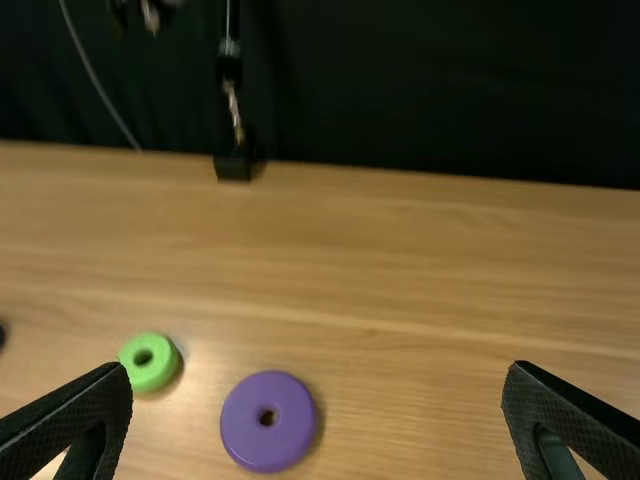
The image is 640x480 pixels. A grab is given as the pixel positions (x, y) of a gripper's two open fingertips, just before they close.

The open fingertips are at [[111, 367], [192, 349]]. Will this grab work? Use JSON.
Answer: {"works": true}

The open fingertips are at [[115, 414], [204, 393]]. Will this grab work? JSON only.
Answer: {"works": false, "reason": "misses"}

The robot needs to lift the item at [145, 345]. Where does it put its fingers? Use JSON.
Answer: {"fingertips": [[126, 386], [184, 338]]}

